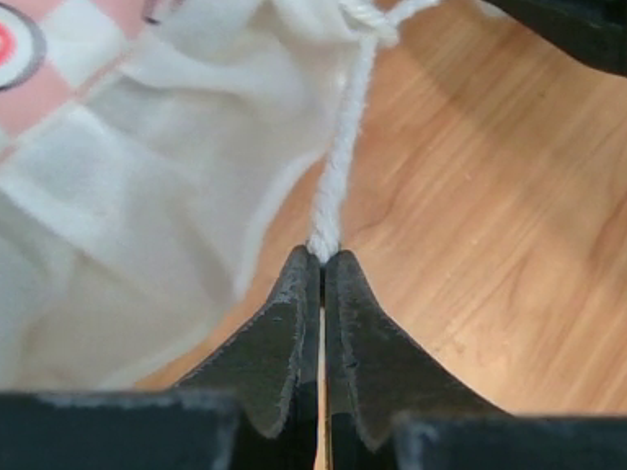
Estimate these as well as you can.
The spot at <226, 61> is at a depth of sixteen centimetres.
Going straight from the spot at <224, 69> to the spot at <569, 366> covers twenty-two centimetres.
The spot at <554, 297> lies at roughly thirty-one centimetres from the camera.
